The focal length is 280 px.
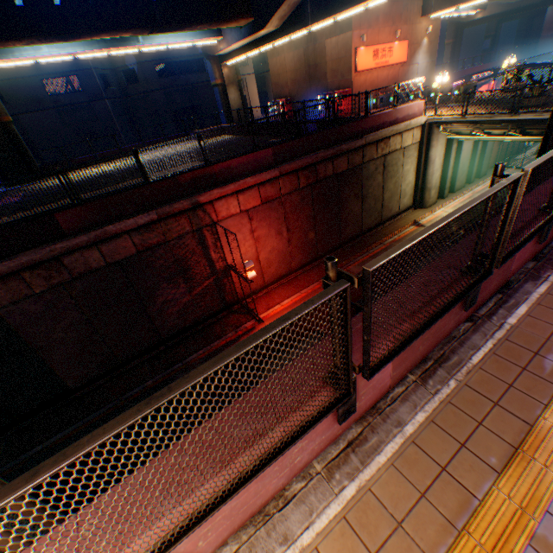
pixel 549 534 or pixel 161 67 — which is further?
pixel 161 67

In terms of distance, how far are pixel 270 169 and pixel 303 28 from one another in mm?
13787

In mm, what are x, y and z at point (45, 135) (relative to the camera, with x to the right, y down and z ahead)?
(-26632, -16278, 31859)

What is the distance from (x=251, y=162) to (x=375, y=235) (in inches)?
413

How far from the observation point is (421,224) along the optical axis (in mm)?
19297

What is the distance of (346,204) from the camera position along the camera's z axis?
17.1m

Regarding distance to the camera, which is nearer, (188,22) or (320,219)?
(320,219)

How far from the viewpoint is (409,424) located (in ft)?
10.2

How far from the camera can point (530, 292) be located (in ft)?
14.4

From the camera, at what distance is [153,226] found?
36.6 feet

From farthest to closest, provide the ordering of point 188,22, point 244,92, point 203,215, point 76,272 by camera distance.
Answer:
point 244,92, point 188,22, point 203,215, point 76,272

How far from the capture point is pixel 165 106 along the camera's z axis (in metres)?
37.3

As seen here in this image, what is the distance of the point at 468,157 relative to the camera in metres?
21.8

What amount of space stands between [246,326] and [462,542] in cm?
1186

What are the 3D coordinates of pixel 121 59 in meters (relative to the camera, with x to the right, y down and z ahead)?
(-19.16, -26.84, 34.16)

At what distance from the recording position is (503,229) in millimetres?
2963

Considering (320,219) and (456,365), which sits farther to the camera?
(320,219)

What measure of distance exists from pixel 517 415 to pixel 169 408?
39.0ft

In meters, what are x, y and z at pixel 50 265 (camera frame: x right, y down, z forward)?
(-7.94, -0.38, 9.71)

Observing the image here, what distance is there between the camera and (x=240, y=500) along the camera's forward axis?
2.39 m

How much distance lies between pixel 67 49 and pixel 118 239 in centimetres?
1932

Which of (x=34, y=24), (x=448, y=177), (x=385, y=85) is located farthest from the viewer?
(x=385, y=85)

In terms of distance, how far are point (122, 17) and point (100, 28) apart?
4.84 feet
